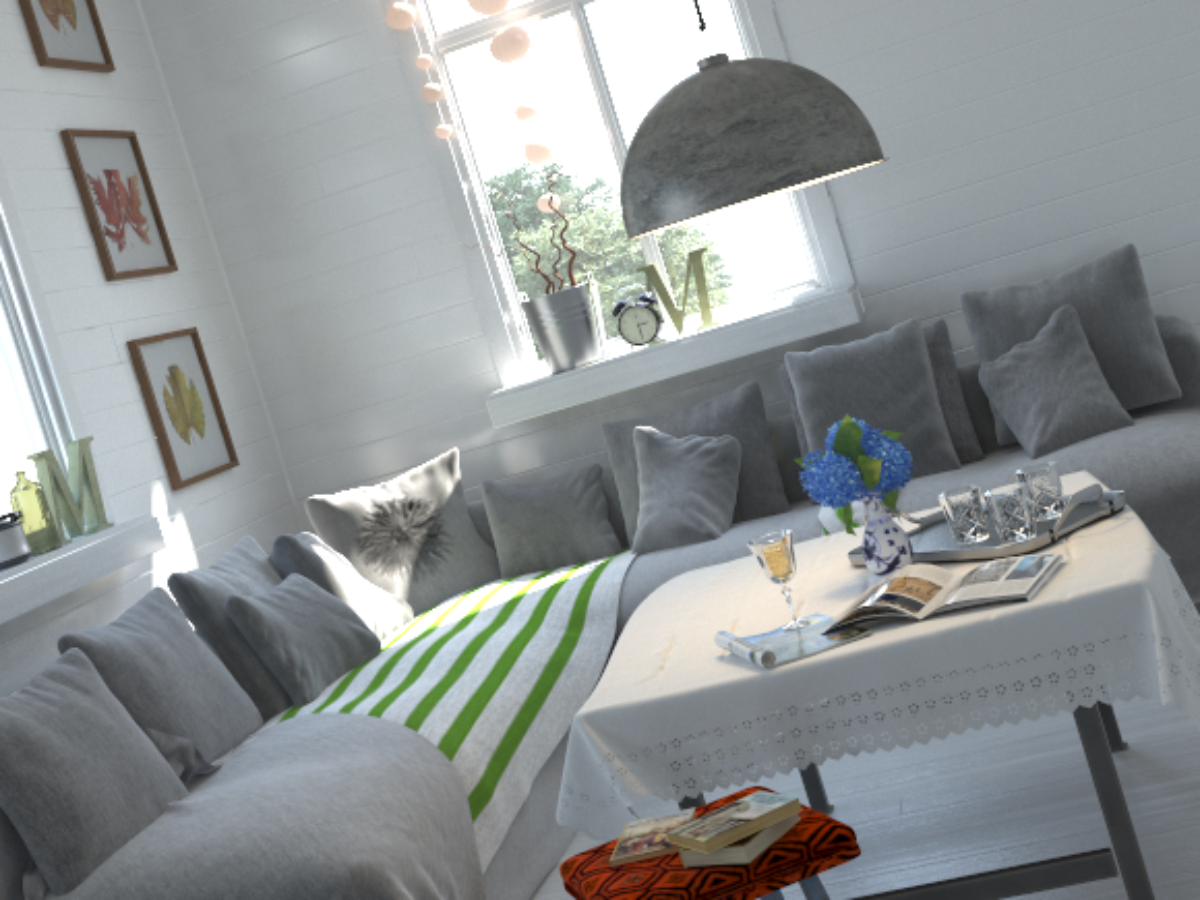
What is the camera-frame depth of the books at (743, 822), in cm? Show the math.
Edges: (672, 843), (797, 801)
Physical size across the view: about 21.8 cm
Size in the image = sqrt((797 - 672)^2 + (843 - 801)^2) = 132 px
Focal length: about 1830 px
Distance from the camera = focal length * physical size / size in the image = 1830 * 21.8 / 132 = 302.2 cm
